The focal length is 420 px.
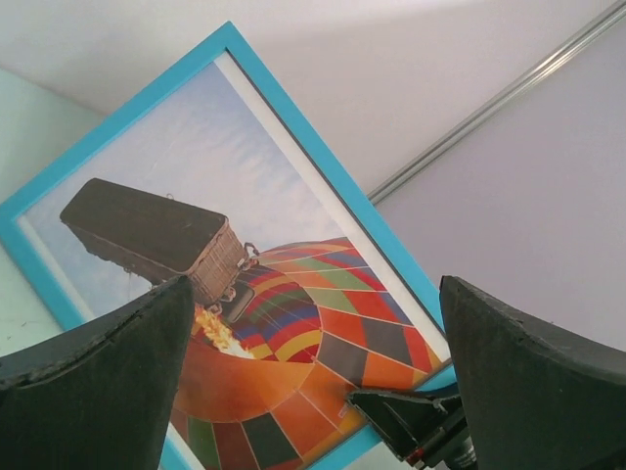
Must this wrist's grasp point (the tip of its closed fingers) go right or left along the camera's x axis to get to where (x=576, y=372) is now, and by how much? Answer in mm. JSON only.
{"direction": "right", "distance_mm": 43}

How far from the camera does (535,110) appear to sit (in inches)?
36.83

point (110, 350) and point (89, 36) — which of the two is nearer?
point (110, 350)

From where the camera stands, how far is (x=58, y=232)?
454mm

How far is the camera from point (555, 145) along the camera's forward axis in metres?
0.892

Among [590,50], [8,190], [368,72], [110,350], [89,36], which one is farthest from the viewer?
[590,50]

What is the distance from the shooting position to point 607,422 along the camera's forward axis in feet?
0.203

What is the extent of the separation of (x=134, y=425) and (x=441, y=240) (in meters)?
0.966

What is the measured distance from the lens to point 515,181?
0.922 m

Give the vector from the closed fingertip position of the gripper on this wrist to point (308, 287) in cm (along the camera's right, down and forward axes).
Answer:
(-0.6, 3.5, 28.3)

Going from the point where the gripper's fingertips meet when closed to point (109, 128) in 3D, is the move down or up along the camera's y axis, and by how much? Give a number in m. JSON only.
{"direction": "up", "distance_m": 0.133}

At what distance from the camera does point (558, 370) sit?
0.075m

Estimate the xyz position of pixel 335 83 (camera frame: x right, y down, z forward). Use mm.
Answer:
(42, -288, 800)

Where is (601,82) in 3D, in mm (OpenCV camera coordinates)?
(608, -321, 867)

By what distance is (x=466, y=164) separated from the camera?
1007 millimetres

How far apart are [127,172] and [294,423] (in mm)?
315

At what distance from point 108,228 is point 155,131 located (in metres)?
0.115

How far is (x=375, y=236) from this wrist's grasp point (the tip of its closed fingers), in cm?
28.8

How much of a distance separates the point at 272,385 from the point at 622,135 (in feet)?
2.768

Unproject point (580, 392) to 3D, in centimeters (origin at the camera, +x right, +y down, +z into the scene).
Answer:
(4.4, 2.6, 6.8)

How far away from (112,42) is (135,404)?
0.656m

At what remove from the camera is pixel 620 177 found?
801 millimetres

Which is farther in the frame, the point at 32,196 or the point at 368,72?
the point at 368,72

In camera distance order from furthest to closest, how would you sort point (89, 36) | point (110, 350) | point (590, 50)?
point (590, 50)
point (89, 36)
point (110, 350)

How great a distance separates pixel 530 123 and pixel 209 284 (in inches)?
32.79

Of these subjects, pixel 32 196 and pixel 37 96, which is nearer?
pixel 32 196

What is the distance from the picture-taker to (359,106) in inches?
34.16
